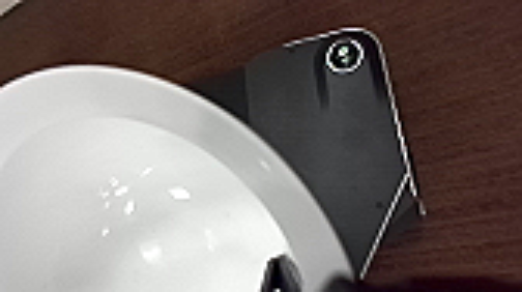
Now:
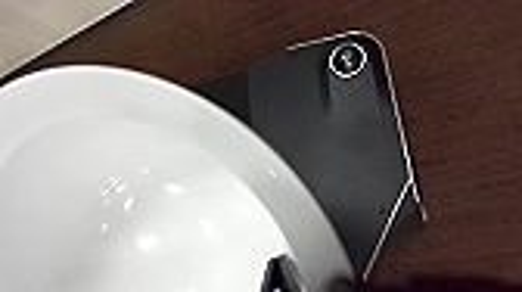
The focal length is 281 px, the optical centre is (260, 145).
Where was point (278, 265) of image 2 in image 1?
on the gripper
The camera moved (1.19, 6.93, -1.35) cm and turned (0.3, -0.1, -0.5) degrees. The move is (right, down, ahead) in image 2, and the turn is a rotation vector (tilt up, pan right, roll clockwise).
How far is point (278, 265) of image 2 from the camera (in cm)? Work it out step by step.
Match in image 1: it moves with the camera, so can't triangulate
Depth ≈ 11.4 cm
